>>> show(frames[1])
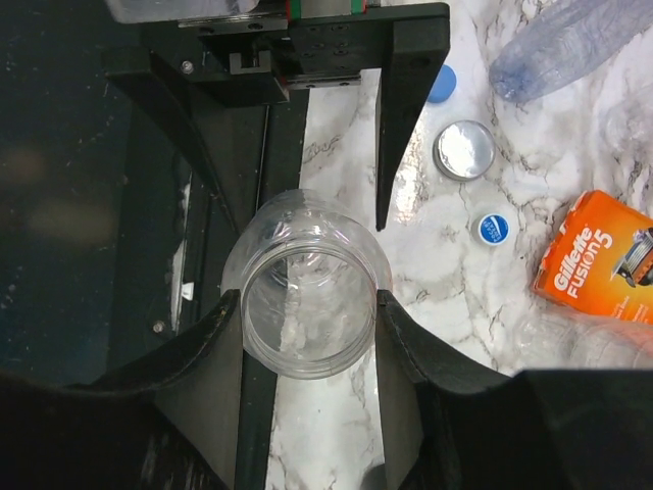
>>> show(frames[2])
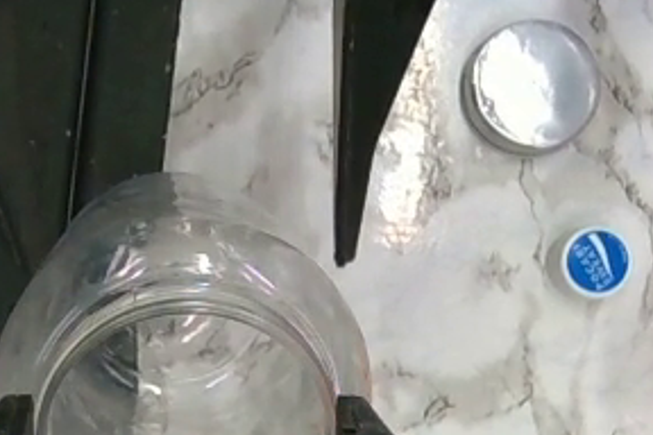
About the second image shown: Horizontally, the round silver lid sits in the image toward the right.
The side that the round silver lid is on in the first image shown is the right.
